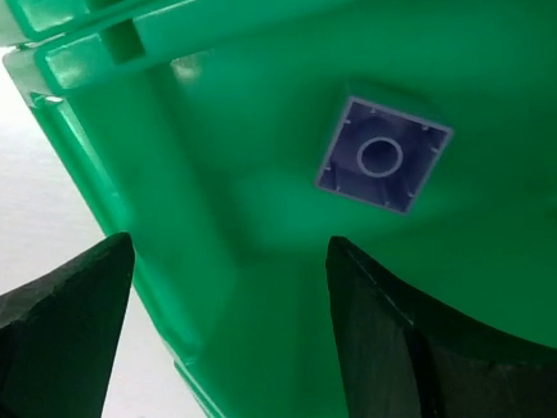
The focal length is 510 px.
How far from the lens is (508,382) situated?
4.8 cm

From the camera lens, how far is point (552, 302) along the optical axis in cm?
16.1

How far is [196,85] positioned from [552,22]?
0.373ft

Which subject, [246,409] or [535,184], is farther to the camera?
[535,184]

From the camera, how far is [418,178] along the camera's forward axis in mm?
173

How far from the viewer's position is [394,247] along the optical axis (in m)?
0.190

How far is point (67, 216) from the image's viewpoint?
0.196 metres

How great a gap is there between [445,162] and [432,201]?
0.049 ft

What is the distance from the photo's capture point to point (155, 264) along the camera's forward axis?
6.05 inches

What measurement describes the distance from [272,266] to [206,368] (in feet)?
0.158

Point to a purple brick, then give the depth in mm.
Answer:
(383, 154), 173 mm

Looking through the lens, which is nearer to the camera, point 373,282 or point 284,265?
point 373,282

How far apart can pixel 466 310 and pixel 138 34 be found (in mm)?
129

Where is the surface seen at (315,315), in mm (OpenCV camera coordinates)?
(13, 37, 181)

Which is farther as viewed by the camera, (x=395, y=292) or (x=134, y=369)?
(x=134, y=369)

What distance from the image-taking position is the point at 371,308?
9.7 cm

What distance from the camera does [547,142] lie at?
0.580 ft

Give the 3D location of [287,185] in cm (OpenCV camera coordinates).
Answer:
(0.3, -0.9, 18.6)
